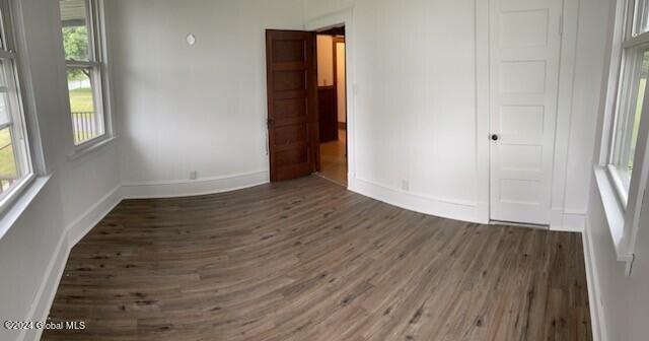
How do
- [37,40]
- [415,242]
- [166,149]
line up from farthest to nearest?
[166,149] > [415,242] > [37,40]

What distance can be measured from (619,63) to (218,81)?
4533 mm

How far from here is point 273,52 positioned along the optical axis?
20.8ft

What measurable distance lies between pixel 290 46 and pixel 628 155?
468cm

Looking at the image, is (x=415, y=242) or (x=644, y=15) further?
(x=415, y=242)

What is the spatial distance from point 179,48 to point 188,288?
349 cm

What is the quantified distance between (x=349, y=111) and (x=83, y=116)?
3.15 m

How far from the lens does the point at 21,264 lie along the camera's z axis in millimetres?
2641

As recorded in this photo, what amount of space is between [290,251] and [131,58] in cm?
329

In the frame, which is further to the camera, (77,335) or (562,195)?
(562,195)

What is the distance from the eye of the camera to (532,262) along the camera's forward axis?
3678 millimetres

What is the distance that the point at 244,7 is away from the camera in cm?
608

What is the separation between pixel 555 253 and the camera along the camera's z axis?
384cm

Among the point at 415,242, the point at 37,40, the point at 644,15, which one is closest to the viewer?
the point at 644,15

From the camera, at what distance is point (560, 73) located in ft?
13.5

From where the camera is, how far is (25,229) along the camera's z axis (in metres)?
2.75

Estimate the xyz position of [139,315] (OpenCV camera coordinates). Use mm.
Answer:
(-1239, 968, 3018)

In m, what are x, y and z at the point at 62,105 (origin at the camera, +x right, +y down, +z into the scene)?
(-2.36, -0.59, 4.06)

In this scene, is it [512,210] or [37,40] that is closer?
[37,40]

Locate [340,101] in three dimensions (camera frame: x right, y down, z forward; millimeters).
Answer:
(371, -1615, 10633)

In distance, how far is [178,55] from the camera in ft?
18.9

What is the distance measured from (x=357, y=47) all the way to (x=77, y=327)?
425cm

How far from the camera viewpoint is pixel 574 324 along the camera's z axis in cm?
279
